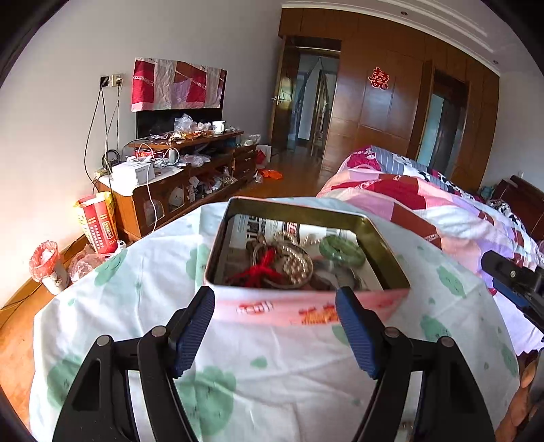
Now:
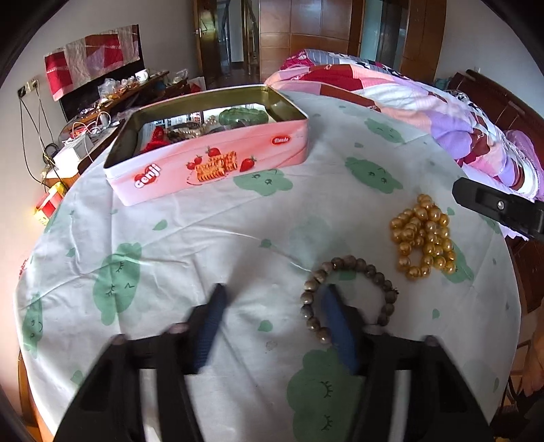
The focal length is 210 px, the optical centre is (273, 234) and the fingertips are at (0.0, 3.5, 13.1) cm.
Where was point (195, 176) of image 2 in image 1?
[300, 319]
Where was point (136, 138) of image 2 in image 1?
[225, 227]
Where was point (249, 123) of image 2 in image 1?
[349, 266]
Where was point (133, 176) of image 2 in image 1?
[240, 303]
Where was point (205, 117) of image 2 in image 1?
[301, 232]
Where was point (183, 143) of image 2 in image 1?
[304, 293]
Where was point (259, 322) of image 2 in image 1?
out of view
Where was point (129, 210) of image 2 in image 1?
[218, 327]
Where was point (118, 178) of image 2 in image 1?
[224, 300]
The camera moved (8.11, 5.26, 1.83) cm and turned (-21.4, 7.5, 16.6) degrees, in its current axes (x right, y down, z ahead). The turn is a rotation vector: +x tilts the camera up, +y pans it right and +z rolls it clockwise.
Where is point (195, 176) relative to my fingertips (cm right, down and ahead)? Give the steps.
In image 1: (300, 319)
Lens distortion: too large to triangulate
Estimated depth ≈ 17.3 cm
Right of the camera ≈ -7.0 cm
Down from the camera ≈ -5.2 cm
From the fingertips = (right, down, depth) - fingertips = (-7.0, -5.2, 17.3) - (0.0, 3.5, 13.1) = (-7.0, -8.7, 4.2) cm
Is that point where the fingertips would close? no
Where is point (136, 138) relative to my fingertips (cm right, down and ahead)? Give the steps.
In image 1: (225, 227)
Lens distortion: too large to triangulate
Estimated depth ≈ 22.1 cm
Right of the camera ≈ -18.9 cm
Down from the camera ≈ -13.2 cm
From the fingertips = (right, down, depth) - fingertips = (-18.9, -13.2, 22.1) - (0.0, 3.5, 13.1) = (-18.9, -16.7, 9.0) cm
Is that point where the fingertips would close? no
